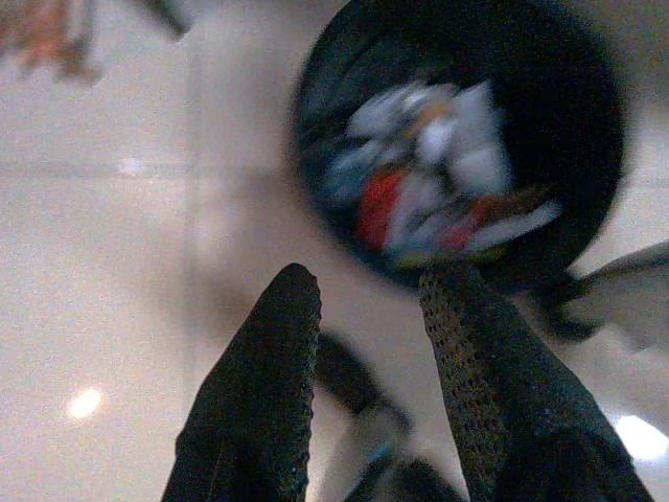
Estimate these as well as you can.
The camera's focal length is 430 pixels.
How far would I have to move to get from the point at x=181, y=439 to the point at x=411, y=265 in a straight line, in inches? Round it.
About 13 inches apart.
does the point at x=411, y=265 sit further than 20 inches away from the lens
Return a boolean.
false
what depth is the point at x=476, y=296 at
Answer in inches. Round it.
Around 3 inches.
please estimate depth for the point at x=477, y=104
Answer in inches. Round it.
Around 17 inches.
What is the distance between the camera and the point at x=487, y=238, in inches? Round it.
15 inches, roughly.
